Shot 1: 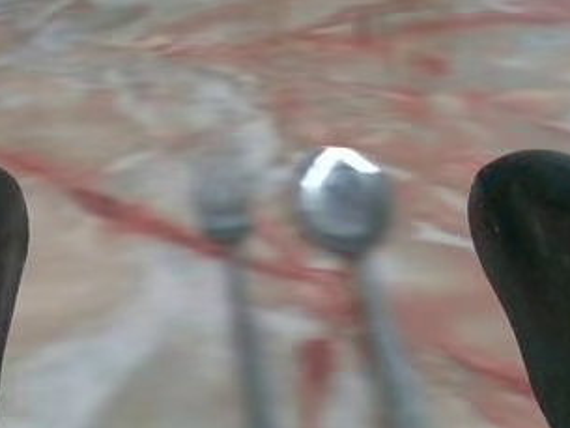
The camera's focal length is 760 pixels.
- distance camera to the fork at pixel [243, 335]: 27.9 cm
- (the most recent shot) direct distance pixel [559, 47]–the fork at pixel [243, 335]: 29.4 cm
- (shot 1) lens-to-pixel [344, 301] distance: 29.2 cm
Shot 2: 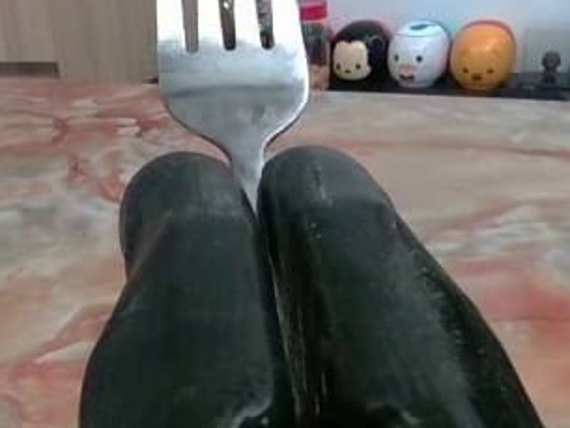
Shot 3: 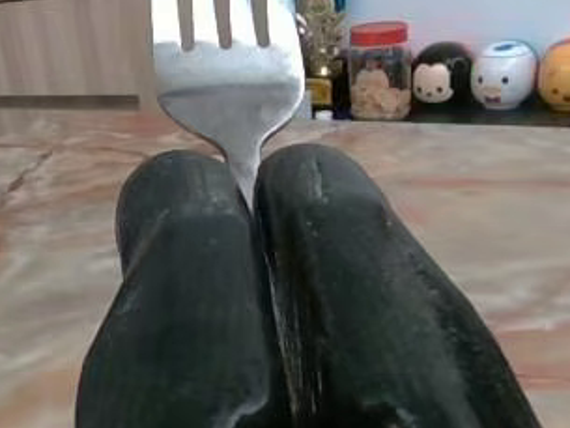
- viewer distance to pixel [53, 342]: 43.2 cm
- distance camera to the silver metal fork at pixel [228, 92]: 11.4 cm
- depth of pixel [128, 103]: 104.3 cm
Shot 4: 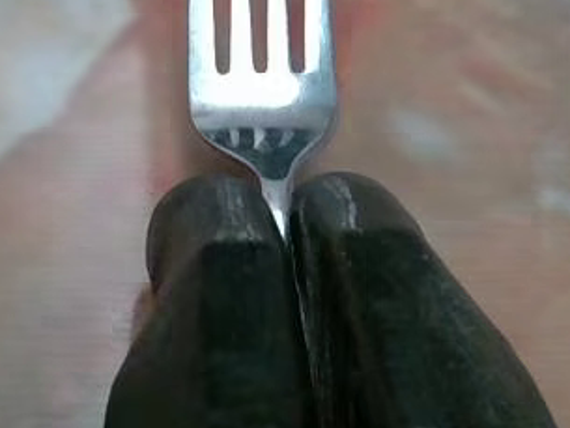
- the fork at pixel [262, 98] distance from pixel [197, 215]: 4.6 cm
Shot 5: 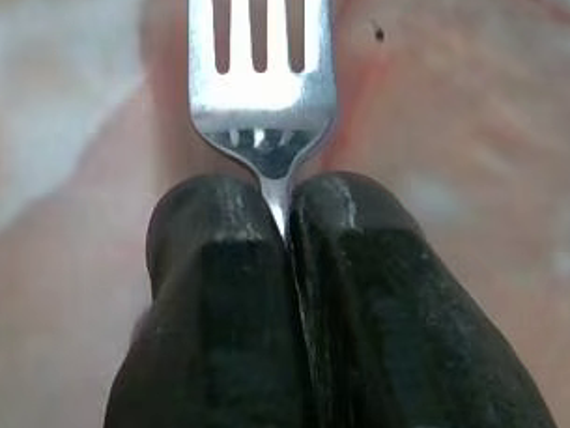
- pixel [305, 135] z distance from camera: 13.6 cm
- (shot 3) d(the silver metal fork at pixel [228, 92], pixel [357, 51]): 120.0 cm
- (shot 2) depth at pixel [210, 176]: 9.1 cm
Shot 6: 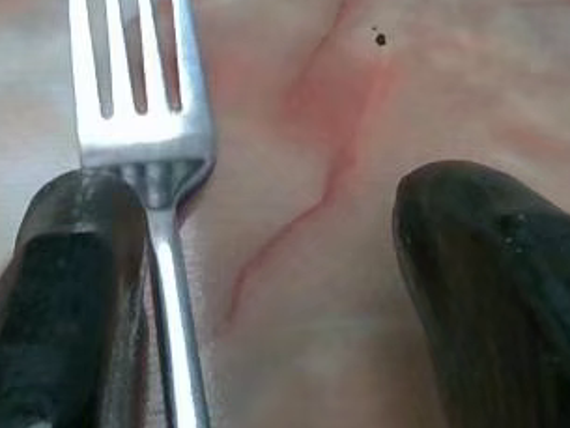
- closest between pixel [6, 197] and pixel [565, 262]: pixel [565, 262]
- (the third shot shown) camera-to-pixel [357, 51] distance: 128.0 cm
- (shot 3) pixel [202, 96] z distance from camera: 11.3 cm
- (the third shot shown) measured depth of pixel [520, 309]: 43.7 cm
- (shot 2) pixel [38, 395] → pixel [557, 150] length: 43.0 cm
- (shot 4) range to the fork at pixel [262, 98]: 13.8 cm
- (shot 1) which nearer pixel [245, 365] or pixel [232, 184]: pixel [245, 365]
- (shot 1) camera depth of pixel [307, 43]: 48.8 cm
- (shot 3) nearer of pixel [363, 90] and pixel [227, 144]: pixel [227, 144]
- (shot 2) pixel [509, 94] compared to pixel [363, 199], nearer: pixel [363, 199]
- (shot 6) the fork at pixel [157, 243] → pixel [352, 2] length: 7.2 cm
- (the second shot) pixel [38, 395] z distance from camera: 33.1 cm
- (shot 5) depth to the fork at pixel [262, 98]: 13.9 cm
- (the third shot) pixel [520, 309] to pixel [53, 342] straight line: 26.6 cm
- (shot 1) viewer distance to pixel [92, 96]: 44.0 cm
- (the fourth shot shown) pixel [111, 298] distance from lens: 11.3 cm
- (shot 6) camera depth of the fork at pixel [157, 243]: 11.4 cm
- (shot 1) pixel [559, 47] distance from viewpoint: 46.8 cm
